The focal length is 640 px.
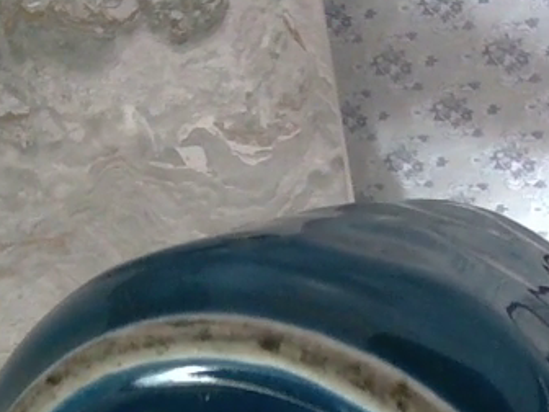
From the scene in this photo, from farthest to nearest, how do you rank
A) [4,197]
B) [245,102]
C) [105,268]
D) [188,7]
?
[245,102] → [188,7] → [105,268] → [4,197]

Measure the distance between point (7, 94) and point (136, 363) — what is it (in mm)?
349

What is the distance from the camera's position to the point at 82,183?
421mm

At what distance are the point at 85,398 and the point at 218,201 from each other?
0.464 meters

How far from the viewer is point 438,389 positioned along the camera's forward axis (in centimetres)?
5.9

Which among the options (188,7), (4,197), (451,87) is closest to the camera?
(4,197)

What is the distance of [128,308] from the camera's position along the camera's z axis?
69mm

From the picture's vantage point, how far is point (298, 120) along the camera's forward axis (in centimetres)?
62.5

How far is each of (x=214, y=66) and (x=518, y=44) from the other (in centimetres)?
32.5

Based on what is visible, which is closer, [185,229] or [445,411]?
[445,411]

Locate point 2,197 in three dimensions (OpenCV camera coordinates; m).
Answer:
(-0.153, -0.005, 0.377)

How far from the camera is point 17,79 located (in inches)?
15.06

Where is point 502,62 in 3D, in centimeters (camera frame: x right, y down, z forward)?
(23.9, -15.0, 66.0)

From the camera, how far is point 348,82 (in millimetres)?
765

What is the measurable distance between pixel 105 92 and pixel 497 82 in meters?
0.423

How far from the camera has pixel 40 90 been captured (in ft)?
1.298

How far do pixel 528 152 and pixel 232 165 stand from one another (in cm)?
33.7

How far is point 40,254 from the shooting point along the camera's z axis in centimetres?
39.7

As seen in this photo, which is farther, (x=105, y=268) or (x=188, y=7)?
(x=188, y=7)

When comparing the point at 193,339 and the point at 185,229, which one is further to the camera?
the point at 185,229

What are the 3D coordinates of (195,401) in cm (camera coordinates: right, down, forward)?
(-0.8, 2.0, 6.5)

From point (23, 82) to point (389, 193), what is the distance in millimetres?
497

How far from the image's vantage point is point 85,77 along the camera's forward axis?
42.2 cm
